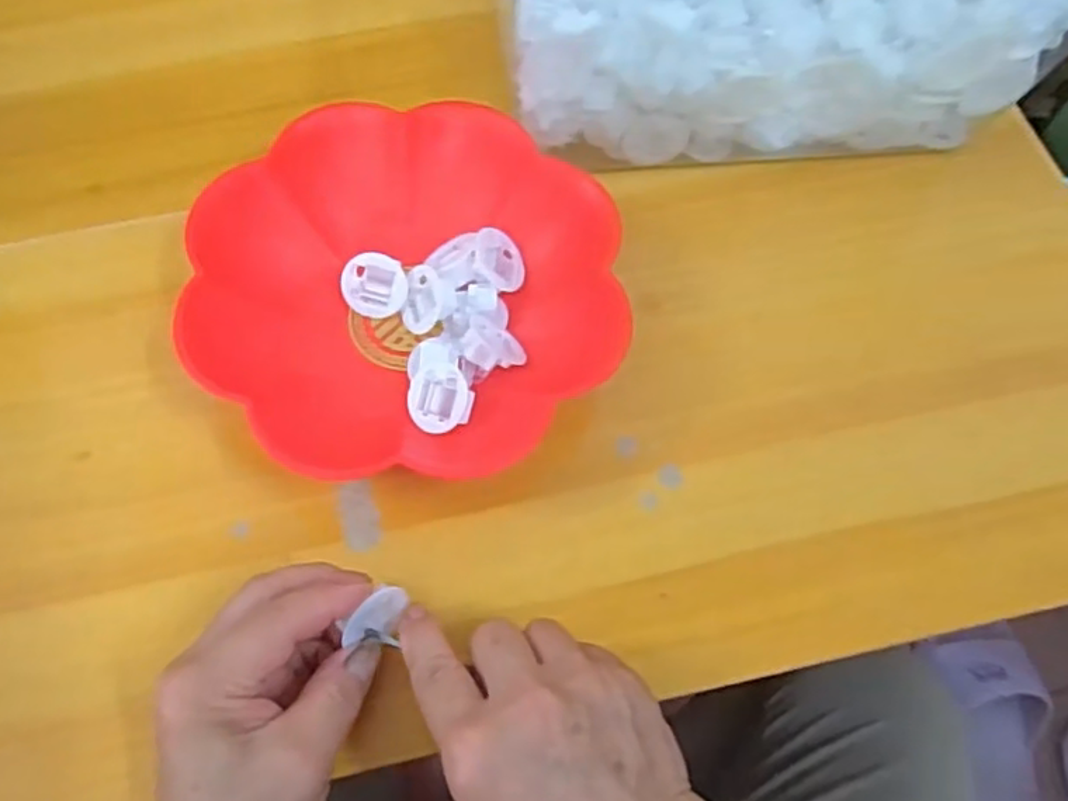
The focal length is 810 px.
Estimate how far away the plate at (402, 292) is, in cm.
38.4
